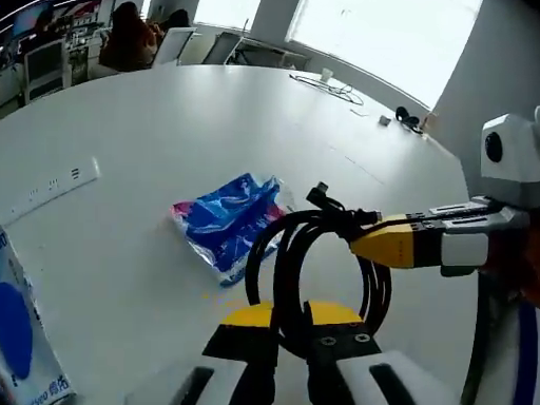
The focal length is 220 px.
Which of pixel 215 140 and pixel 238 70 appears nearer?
pixel 215 140

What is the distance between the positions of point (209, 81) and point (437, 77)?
1.86 metres

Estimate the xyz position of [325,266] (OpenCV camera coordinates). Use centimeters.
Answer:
(6.4, 7.5, 24.7)

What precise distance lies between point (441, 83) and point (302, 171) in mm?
1913

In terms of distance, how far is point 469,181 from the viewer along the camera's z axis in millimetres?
1346

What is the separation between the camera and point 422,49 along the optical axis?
1.25m

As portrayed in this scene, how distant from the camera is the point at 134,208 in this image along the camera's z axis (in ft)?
0.77

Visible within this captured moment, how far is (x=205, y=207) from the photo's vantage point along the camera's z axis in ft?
0.79

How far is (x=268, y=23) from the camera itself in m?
2.08

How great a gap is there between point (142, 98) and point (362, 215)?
1.863ft

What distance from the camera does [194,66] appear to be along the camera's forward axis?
77.8 cm

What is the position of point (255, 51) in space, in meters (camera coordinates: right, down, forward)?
(-0.201, -1.692, 2.079)

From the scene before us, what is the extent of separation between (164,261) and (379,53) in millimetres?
2284

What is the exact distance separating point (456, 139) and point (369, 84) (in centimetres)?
94.5

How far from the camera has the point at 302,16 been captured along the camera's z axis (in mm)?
1859

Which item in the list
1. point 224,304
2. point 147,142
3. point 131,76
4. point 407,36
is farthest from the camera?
point 407,36

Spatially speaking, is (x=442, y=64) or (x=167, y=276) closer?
(x=167, y=276)

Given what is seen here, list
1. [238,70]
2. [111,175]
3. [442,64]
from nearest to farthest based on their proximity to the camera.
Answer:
[111,175], [238,70], [442,64]

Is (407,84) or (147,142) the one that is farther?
(407,84)

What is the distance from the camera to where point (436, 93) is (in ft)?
4.42

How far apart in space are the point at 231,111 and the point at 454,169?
105.0cm

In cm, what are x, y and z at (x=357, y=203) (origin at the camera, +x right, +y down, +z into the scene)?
(14.6, 0.1, 35.6)

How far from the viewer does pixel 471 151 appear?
4.109 ft
